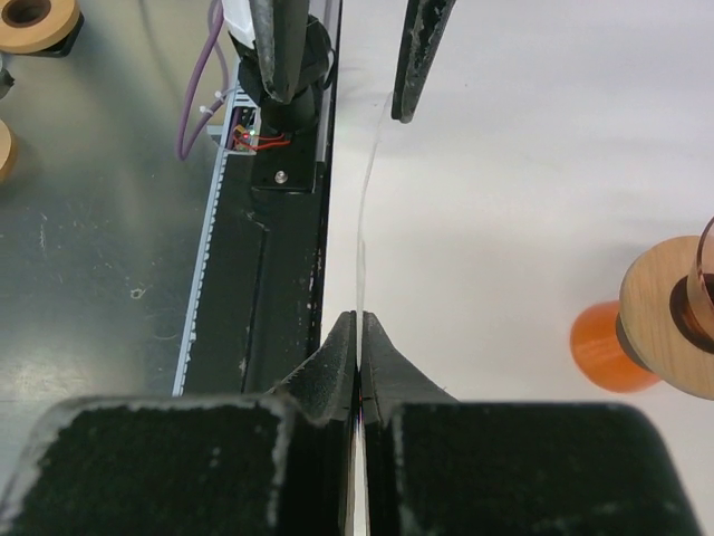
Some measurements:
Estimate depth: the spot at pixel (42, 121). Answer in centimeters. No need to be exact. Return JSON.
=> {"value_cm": 54}
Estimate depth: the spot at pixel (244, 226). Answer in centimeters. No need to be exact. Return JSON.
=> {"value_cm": 48}
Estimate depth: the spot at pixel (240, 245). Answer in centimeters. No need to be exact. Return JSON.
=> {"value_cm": 48}
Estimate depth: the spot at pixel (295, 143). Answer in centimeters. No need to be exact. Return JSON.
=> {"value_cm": 51}
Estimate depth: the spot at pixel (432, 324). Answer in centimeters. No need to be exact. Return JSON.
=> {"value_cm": 45}
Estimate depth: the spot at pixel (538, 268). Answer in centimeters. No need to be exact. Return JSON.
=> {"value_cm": 47}
